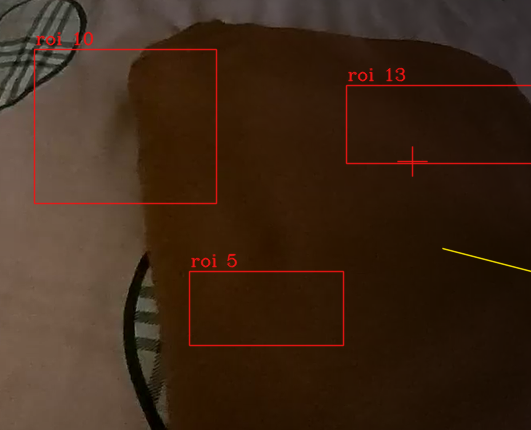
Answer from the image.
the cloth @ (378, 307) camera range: 18 centimeters
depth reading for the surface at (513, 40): 36 centimeters
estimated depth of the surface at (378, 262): 19 centimeters
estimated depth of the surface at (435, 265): 19 centimeters
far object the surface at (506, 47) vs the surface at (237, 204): the surface at (506, 47)
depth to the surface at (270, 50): 28 centimeters
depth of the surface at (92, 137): 28 centimeters
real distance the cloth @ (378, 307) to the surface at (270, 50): 17 centimeters
